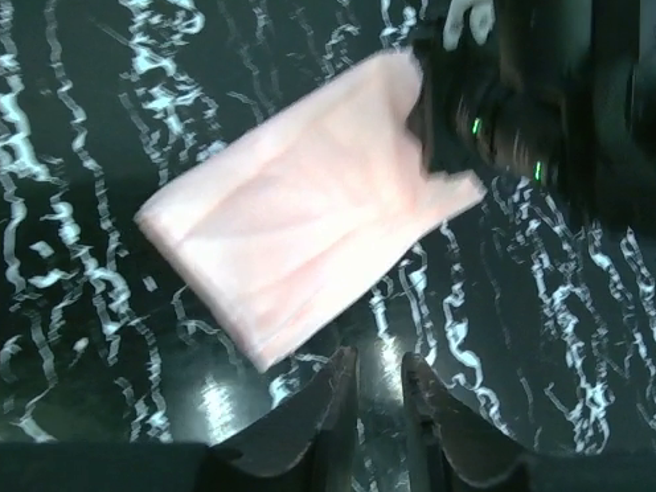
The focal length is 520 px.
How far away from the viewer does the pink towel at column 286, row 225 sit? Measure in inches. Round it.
About 15 inches
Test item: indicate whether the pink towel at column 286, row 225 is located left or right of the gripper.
Left
